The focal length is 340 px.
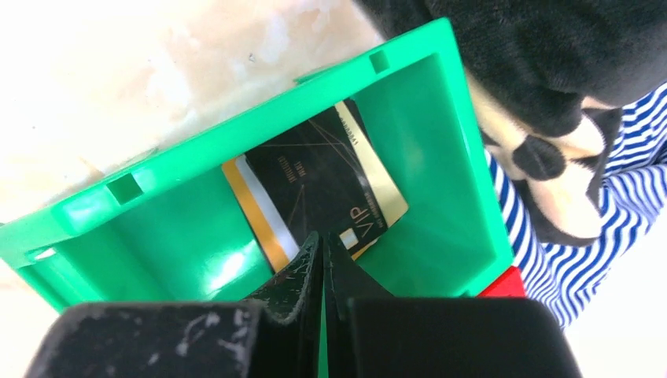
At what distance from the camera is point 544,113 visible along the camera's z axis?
167 mm

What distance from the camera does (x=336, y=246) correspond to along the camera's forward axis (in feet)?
0.40

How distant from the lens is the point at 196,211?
0.570 feet

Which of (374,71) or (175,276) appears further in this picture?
(175,276)

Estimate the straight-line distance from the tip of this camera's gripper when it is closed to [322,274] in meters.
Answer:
0.05

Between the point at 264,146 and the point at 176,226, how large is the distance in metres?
0.06

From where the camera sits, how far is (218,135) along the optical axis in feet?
0.33

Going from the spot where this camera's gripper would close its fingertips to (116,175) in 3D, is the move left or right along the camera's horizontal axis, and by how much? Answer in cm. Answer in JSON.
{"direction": "left", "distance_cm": 5.8}

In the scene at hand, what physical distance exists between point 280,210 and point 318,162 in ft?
0.11

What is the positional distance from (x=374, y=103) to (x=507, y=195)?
11.7cm

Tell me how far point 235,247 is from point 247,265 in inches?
0.50

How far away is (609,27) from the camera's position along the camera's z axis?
12.2cm

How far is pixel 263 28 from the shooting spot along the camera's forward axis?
0.569 feet

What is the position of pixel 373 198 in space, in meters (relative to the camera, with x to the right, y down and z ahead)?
(0.023, 0.004, 0.203)

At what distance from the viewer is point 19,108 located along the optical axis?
14.0cm

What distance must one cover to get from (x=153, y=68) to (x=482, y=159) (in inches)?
6.09

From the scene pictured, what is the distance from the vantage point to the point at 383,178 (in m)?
0.20

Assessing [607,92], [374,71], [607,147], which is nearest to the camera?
[374,71]

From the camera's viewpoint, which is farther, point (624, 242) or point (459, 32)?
point (624, 242)

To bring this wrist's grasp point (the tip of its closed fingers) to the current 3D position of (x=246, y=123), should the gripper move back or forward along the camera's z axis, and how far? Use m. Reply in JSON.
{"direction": "back", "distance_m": 0.044}

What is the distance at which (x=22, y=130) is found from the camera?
14.2cm

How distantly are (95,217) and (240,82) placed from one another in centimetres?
10.4

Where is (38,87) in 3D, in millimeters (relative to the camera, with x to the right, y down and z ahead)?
(-124, -44, 142)

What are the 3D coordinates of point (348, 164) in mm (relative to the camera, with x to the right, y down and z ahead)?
(8, -15, 193)

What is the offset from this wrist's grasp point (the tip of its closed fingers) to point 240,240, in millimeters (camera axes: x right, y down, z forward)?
(-47, 6, 37)

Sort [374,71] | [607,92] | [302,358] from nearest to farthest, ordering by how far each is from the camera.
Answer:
[302,358] < [374,71] < [607,92]
